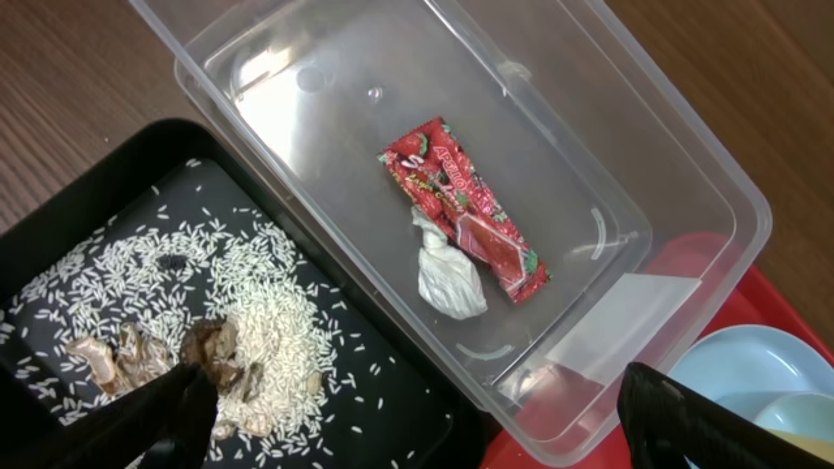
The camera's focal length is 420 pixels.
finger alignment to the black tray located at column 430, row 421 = Right 9 mm, down 160 mm
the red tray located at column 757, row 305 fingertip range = 354 mm
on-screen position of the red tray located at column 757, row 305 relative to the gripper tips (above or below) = Above
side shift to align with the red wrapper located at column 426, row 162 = Right 6 mm
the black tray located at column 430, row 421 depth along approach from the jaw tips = 125 mm
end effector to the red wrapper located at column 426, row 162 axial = 202 mm
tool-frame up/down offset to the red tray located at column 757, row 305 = Down 121 mm
